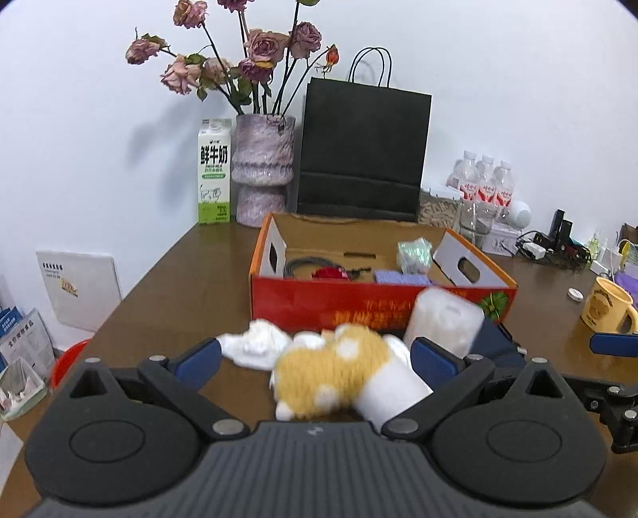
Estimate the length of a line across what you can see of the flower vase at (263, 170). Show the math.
Real size ≈ 12.7 cm
Edges: (232, 170), (293, 171)
Size in the image = sqrt((293 - 232)^2 + (171 - 170)^2) = 61 px
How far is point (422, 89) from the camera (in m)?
0.59
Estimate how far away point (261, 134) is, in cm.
53.3
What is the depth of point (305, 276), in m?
0.45
